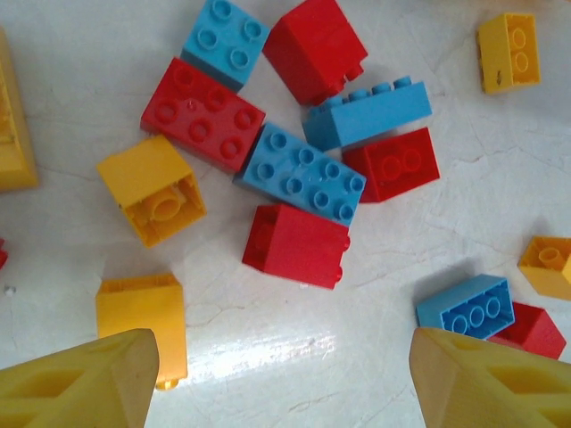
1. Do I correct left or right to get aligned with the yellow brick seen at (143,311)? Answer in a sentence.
The yellow brick seen at (143,311) is positioned to the gripper's left.
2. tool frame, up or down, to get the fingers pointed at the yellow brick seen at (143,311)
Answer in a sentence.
For pointing at the yellow brick seen at (143,311), the required vertical shift in the gripper frame is down.
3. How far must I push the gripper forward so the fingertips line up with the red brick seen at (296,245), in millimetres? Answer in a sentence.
The axial distance from the jaws to the red brick seen at (296,245) is 70 mm.
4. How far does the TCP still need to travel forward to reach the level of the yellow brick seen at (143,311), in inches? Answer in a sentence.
Measured along the approach axis, the fingertips are short of the yellow brick seen at (143,311) by 1.4 in.
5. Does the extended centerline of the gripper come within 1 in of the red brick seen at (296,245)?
yes
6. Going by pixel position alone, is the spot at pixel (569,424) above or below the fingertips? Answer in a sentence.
In the photo, the spot at pixel (569,424) is below the fingertips.
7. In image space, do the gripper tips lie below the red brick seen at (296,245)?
Yes.
